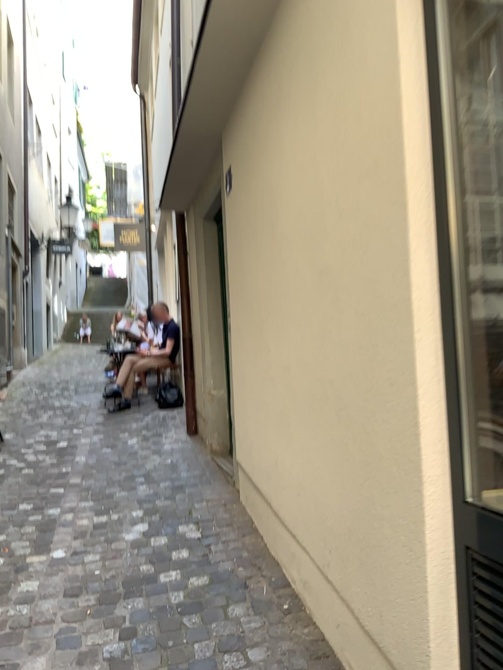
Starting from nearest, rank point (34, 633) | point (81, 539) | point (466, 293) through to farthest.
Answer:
point (466, 293) → point (34, 633) → point (81, 539)

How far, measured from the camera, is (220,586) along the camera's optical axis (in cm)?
254

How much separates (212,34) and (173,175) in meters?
1.99

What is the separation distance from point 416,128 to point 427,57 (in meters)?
0.18

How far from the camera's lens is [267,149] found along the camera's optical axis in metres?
2.67

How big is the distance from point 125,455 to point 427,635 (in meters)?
3.75

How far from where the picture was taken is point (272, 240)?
2635 mm

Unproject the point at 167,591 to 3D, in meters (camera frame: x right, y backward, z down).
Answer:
(-0.38, -2.51, 1.16)

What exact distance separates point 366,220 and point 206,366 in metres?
3.46

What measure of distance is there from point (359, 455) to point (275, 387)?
975mm

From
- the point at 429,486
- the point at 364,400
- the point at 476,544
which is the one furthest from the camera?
the point at 364,400

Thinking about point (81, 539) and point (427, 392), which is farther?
point (81, 539)

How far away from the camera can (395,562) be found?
152 cm

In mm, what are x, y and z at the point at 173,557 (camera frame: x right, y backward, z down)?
(-402, -2836, 1135)

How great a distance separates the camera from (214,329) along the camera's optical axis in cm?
479

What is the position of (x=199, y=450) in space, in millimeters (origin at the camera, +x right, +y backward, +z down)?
(-468, -4914, 1027)

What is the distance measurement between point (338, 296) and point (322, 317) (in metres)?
0.17

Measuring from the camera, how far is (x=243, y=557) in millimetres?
2811

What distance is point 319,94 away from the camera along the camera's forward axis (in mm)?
1972

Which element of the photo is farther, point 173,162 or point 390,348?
point 173,162

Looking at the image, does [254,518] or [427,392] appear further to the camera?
[254,518]

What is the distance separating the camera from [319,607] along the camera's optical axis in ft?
7.02

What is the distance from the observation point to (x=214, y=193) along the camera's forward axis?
4.43m
